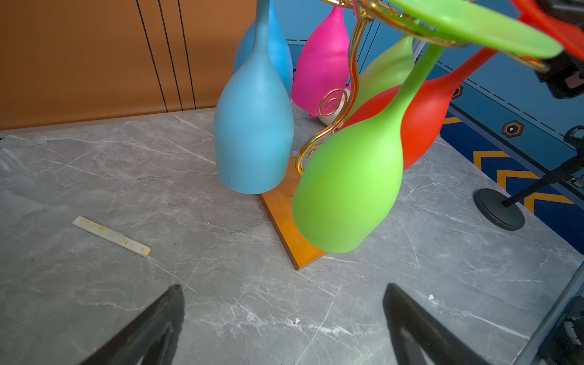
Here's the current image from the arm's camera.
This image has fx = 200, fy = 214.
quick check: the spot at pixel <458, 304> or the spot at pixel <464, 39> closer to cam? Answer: The nearer one is the spot at pixel <464, 39>.
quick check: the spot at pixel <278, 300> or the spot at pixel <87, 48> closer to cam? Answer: The nearer one is the spot at pixel <278, 300>.
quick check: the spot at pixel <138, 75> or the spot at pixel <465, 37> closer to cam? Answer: The nearer one is the spot at pixel <465, 37>.
